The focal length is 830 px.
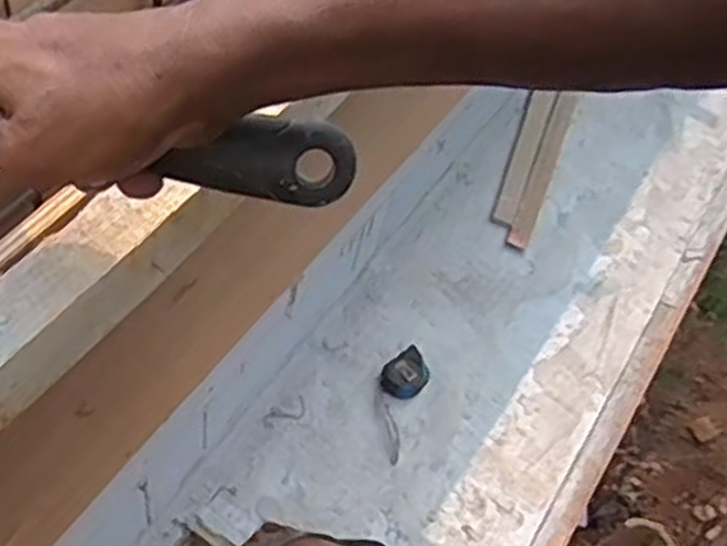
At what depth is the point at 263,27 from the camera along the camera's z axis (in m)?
0.26

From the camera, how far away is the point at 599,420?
138.1 centimetres

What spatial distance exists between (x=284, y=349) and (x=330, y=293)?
0.418ft

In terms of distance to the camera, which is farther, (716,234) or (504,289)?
(716,234)

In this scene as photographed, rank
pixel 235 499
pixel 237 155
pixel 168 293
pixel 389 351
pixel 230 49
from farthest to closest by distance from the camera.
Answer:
pixel 389 351
pixel 235 499
pixel 168 293
pixel 237 155
pixel 230 49

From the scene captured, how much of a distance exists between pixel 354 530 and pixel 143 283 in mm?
905

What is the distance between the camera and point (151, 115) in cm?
26.5

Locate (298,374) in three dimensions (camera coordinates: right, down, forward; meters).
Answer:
(-0.108, 0.162, 1.335)

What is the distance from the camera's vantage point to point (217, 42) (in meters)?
0.26

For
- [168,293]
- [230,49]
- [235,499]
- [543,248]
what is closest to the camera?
[230,49]

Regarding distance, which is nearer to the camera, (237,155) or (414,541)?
(237,155)

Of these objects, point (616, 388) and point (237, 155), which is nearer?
point (237, 155)

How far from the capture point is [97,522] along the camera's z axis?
1.07 meters

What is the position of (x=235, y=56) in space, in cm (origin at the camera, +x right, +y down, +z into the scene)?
(-4.1, -6.9, 26.0)

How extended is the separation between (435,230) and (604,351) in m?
0.34

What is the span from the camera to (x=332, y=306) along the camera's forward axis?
1394 mm

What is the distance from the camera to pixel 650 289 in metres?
1.52

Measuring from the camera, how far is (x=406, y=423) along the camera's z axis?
52.16 inches

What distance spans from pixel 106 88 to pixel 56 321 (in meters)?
0.13

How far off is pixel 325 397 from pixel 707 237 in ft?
2.69

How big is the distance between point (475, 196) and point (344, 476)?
22.82 inches

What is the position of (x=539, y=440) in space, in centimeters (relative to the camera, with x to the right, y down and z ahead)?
(26.6, 25.9, 134.6)

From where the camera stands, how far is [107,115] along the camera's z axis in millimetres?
261
